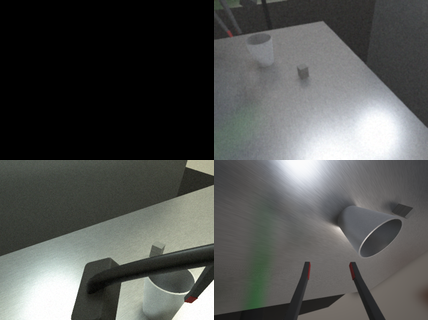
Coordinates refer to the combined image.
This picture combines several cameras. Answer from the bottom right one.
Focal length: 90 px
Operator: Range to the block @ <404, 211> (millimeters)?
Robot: ~226 mm.
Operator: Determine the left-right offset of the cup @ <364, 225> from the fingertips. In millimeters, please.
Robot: 51 mm to the right.
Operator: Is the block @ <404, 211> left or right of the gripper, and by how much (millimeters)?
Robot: 204 mm to the right.
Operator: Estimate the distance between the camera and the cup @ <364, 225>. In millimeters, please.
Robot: ~126 mm.
